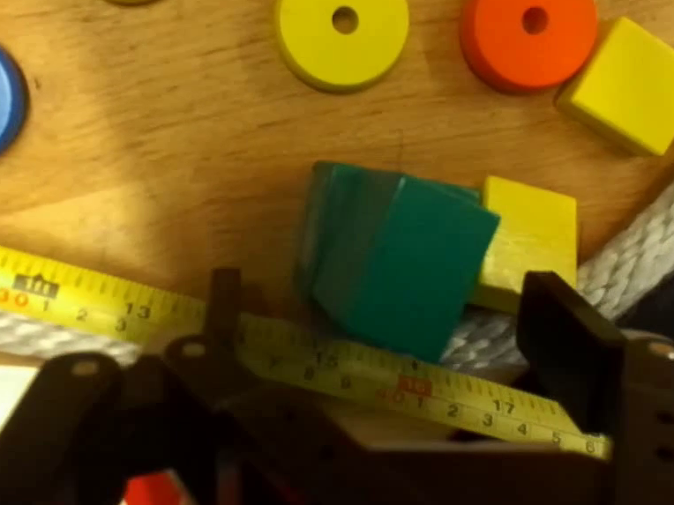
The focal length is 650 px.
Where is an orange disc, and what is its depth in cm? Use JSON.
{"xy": [530, 21], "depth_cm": 18.1}
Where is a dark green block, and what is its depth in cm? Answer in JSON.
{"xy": [405, 240], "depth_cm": 13.1}
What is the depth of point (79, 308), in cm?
16.1
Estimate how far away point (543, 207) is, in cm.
17.5
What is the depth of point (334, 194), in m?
0.157
